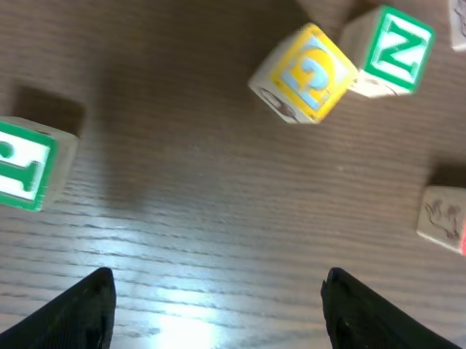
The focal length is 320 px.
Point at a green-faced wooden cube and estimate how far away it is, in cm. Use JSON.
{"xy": [387, 40], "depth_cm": 13.5}
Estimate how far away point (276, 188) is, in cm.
16.9
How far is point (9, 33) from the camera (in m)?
0.137
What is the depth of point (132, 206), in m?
0.158
